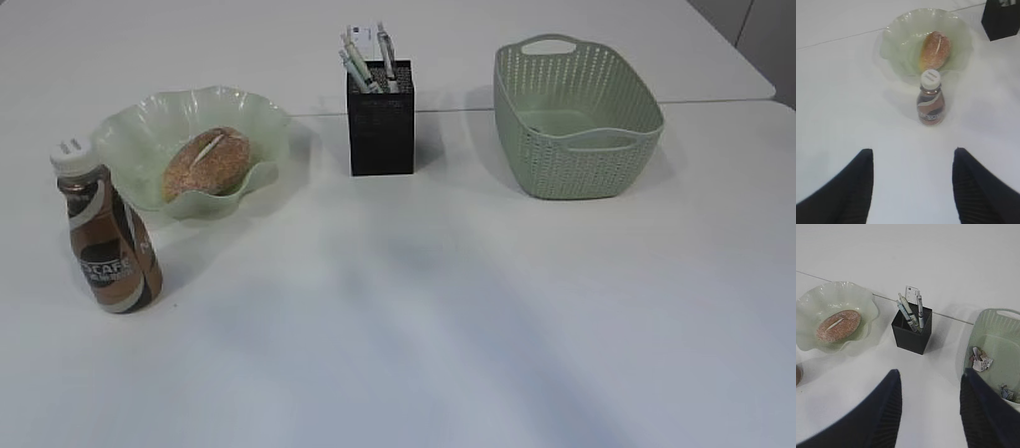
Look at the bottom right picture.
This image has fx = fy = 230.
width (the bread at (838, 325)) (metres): 0.063
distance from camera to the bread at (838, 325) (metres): 0.559
